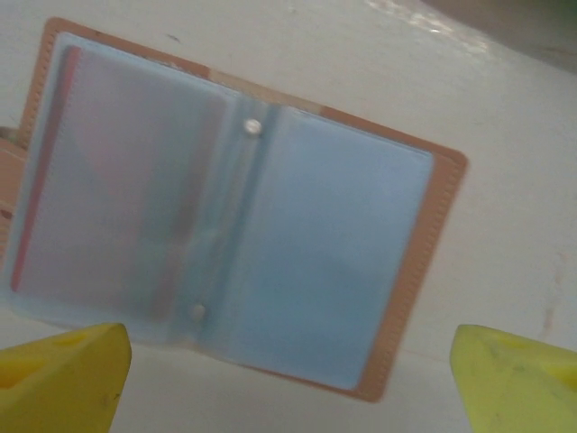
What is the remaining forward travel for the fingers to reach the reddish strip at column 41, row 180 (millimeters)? 43
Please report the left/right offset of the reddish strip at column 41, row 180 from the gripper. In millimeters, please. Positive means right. -85
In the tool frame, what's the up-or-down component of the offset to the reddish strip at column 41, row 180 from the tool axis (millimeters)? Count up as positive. 29
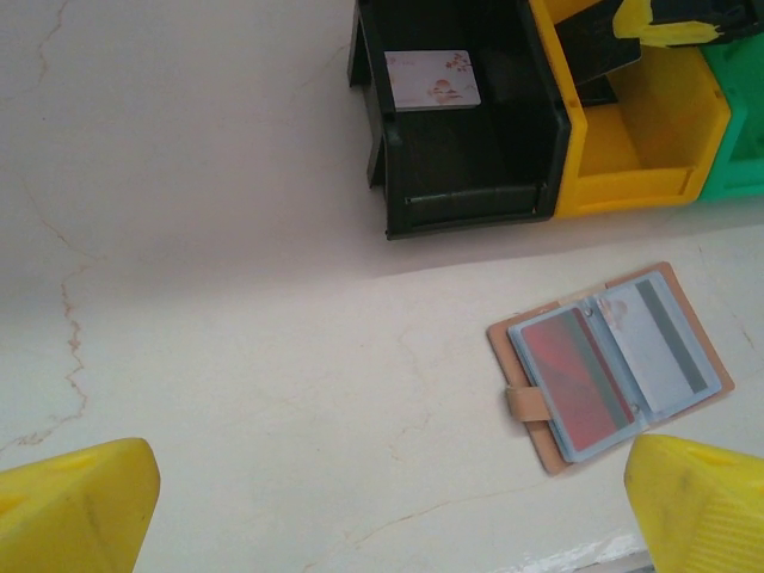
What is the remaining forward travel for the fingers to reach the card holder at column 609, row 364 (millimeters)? 199
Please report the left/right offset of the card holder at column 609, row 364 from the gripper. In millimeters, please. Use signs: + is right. 153
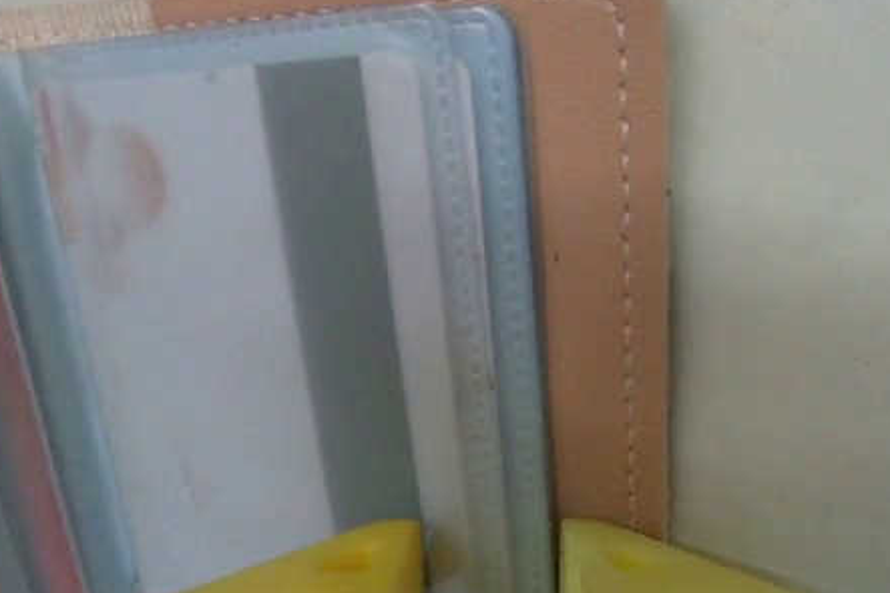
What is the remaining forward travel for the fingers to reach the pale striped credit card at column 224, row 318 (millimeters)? 13
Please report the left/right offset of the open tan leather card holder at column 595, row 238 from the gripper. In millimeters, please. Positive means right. 10
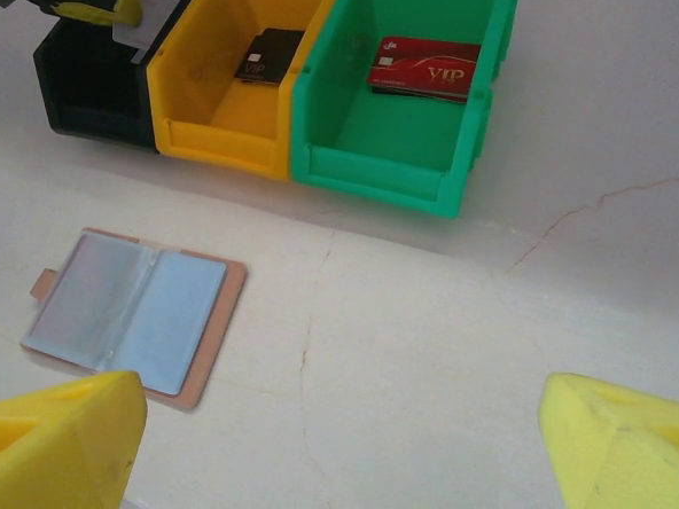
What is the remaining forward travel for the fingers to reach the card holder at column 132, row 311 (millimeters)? 197
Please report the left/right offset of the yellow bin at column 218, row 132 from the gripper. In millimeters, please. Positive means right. -91
